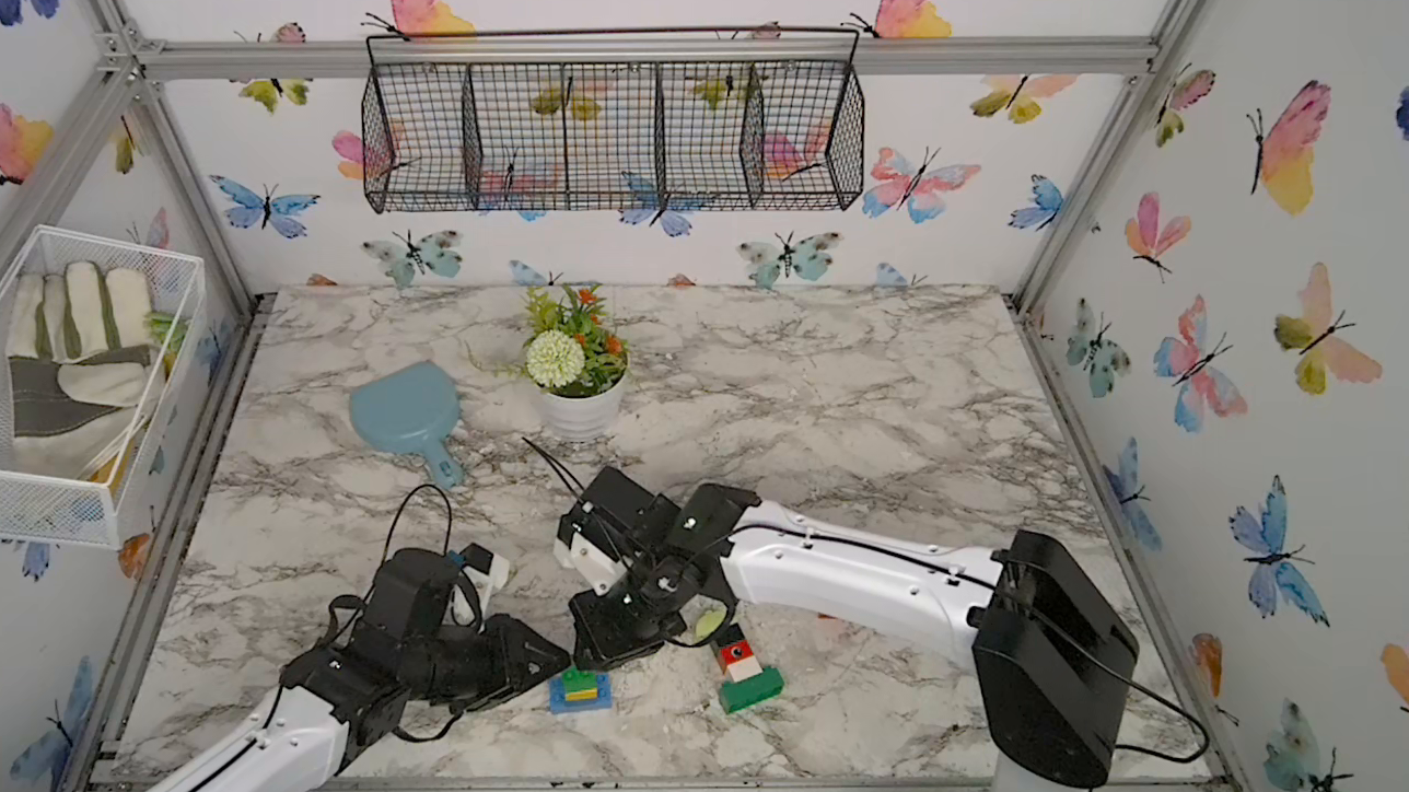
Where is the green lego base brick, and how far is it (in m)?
(743, 694), 0.852 m
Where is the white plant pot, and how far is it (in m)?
(567, 414), 1.032 m
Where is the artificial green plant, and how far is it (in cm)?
(570, 351), 93.3 cm
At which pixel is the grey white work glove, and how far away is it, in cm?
(88, 371), 76.7 cm
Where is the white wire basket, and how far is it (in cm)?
(88, 371), 76.7 cm
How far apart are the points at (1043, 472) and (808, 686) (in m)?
0.436
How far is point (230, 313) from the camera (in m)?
1.240
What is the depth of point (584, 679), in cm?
80.8
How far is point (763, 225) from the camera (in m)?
1.186
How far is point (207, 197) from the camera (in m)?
1.115
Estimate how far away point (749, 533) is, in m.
0.578
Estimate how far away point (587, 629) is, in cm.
71.9
